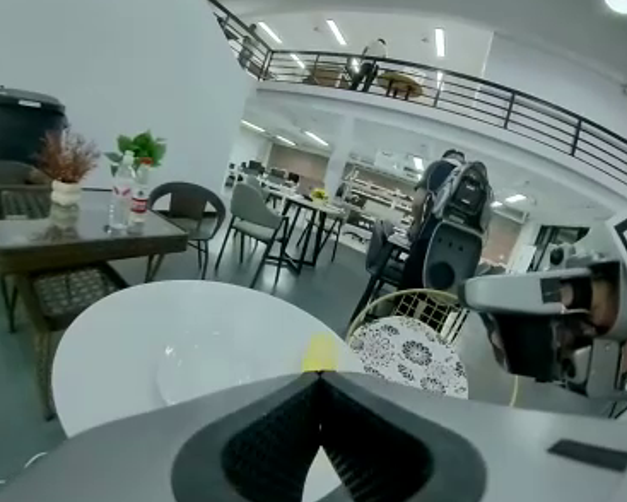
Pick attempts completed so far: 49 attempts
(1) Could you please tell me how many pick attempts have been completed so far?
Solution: 49 attempts
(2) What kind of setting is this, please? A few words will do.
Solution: Indoor seating area with a balcony
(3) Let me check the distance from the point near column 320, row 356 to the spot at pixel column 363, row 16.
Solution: ~7.17 m.
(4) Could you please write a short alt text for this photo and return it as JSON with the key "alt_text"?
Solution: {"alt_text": "Wide-angle view past a dark gripper towards a round white table, with chairs, other tables and a railed balcony behind."}
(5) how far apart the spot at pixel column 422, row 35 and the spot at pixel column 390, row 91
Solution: ~1.96 m.
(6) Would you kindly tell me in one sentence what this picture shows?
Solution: A dark gripper reaches towards a round white table with a yellow object near its edge, in a large room with chairs, tables and an upper level behind a railing.
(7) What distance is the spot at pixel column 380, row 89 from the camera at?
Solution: ~4.65 m.
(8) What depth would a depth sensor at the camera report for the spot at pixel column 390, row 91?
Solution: ~4.54 m.
